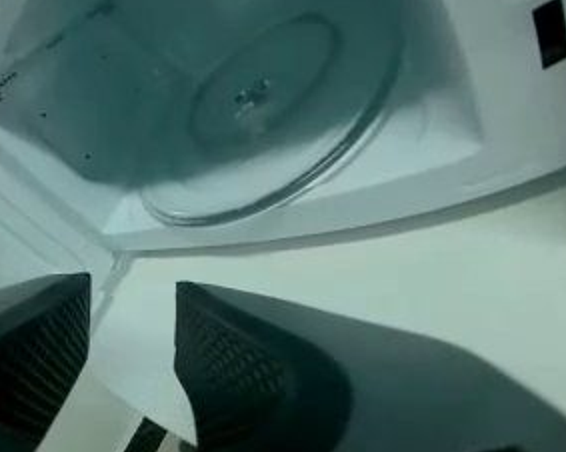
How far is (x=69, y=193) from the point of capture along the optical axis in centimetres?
23.9

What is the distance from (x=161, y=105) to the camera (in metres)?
0.324

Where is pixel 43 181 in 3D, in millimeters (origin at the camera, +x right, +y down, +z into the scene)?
(-211, -29, 215)

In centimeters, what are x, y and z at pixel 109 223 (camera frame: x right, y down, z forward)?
(-17.1, 0.5, 27.9)

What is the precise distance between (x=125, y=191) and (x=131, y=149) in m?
0.049

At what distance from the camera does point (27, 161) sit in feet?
0.651

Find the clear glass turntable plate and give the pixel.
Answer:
(273, 115)

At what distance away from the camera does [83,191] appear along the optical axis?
0.826 ft

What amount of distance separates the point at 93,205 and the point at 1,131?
0.388 ft

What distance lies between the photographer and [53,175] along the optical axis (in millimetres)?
223

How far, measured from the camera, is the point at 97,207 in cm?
26.7

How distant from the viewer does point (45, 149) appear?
213 mm

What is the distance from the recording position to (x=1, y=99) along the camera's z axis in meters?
0.166
